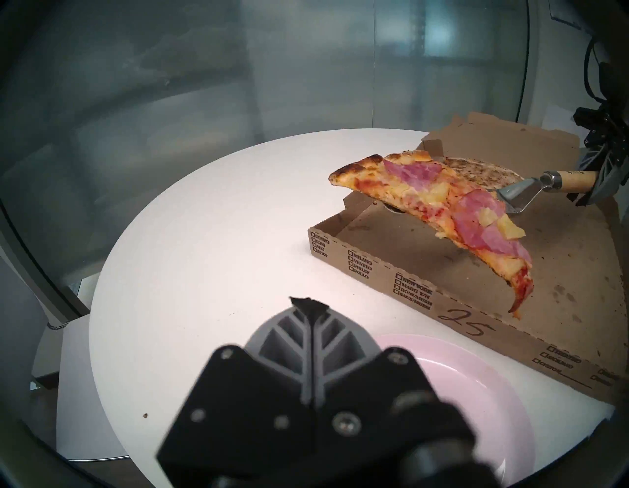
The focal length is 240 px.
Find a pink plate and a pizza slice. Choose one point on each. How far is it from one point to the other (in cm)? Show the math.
Pink plate: at (462, 378), depth: about 18.3 cm
Pizza slice: at (466, 214), depth: about 18.3 cm
Difference in the image plane: about 13.9 cm
Depth difference = 18.3 - 18.3 = 0.0 cm
Total distance = sqrt(difference in the image plane^2 + depth difference^2) = sqrt(13.9^2 + 0.0^2) = 13.9 cm
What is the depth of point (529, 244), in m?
0.298
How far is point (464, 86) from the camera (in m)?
1.054
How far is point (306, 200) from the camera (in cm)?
43.6
